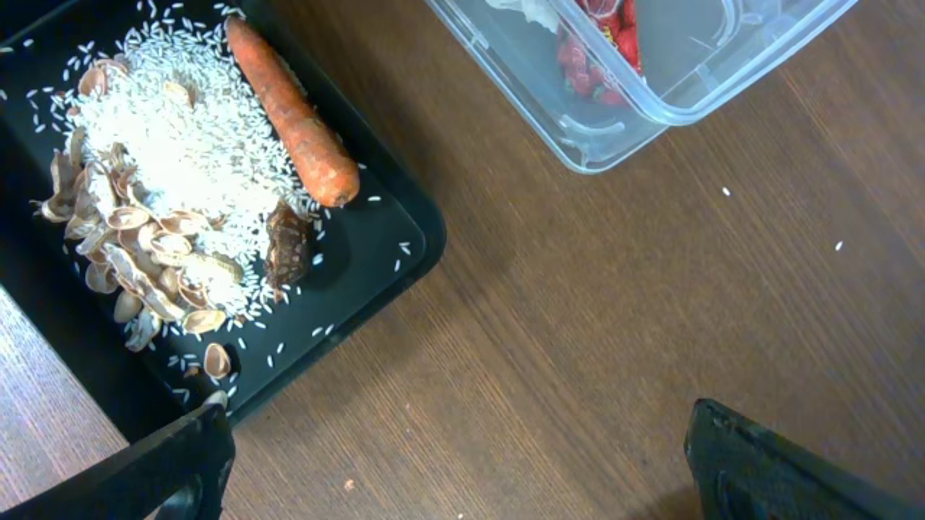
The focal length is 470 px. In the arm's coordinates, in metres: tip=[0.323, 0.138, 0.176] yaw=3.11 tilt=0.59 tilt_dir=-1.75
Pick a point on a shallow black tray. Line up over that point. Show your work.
Shallow black tray: pixel (354, 283)
Going straight down, the gripper lands at: (430, 356)
Error right in the picture ≈ -0.045 m
Error up in the picture ≈ 0.043 m
Picture right, in the arm's axes = (cos(yaw), sin(yaw)) = (cos(3.11), sin(3.11)) = (-1.000, 0.032)
Picture up, in the arm's axes = (-sin(yaw), cos(yaw)) = (-0.032, -1.000)
Move = error right * picture right + error up * picture up = -0.045 * (-1.000, 0.032) + 0.043 * (-0.032, -1.000) = (0.044, -0.044) m
Target = tip + move = (0.323, 0.138) + (0.044, -0.044) = (0.367, 0.094) m
Length of the move = sqrt(0.044^2 + (-0.044)^2) = 0.062 m
Lined up before the move (within 0.02 m)? 0.062 >= 0.02, so no
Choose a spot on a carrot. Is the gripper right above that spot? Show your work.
Carrot: pixel (328, 172)
Going straight down, the gripper lands at: (430, 356)
Error right in the picture ≈ -0.057 m
Error up in the picture ≈ 0.099 m
Picture right, in the arm's axes = (cos(yaw), sin(yaw)) = (cos(3.11), sin(3.11)) = (-1.000, 0.032)
Picture up, in the arm's axes = (-sin(yaw), cos(yaw)) = (-0.032, -1.000)
Move = error right * picture right + error up * picture up = -0.057 * (-1.000, 0.032) + 0.099 * (-0.032, -1.000) = (0.054, -0.101) m
Target = tip + move = (0.323, 0.138) + (0.054, -0.101) = (0.377, 0.037) m
Length of the move = sqrt(0.054^2 + (-0.101)^2) = 0.115 m
Lined up (within 0.02 m)? 0.115 >= 0.02, so no
